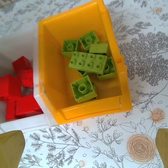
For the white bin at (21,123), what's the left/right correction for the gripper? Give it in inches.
4.5 in left.
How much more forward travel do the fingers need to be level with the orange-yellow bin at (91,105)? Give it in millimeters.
99 mm.
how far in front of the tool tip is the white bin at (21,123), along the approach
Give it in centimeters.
11.1 cm.
